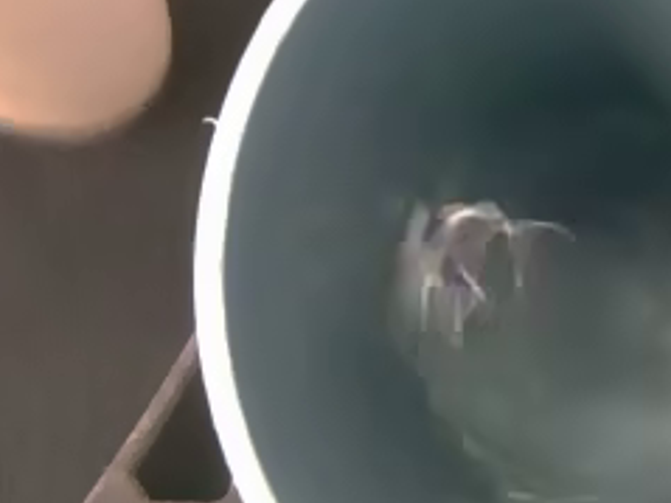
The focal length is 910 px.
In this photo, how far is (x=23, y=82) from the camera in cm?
22.4

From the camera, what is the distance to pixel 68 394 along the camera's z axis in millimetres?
258

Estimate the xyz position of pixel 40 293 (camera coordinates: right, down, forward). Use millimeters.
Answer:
(-75, 11, 264)

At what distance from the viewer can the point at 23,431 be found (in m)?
0.26

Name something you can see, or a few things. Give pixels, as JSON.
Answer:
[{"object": "little clear water", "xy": [621, 355]}, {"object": "teal cup", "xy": [669, 254]}]

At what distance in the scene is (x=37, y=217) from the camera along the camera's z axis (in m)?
0.27

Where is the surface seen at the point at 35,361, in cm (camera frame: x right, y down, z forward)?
(-7.6, 2.9, 26.1)

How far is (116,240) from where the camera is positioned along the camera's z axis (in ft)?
0.87

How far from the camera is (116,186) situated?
0.876 ft

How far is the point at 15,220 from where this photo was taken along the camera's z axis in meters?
0.27

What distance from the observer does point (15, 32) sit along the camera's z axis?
0.662 ft
